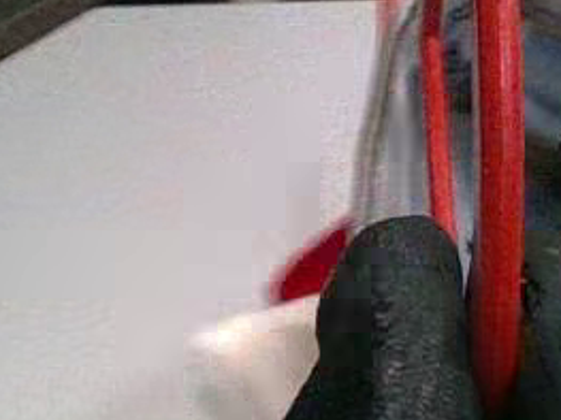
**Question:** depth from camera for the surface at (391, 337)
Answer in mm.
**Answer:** approx. 67mm

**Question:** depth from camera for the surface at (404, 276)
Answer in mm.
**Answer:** approx. 74mm

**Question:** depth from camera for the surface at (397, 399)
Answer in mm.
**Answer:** approx. 62mm

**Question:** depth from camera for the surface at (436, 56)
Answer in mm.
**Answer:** approx. 119mm

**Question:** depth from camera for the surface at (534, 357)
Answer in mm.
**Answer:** approx. 66mm

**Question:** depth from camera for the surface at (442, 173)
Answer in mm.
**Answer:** approx. 116mm

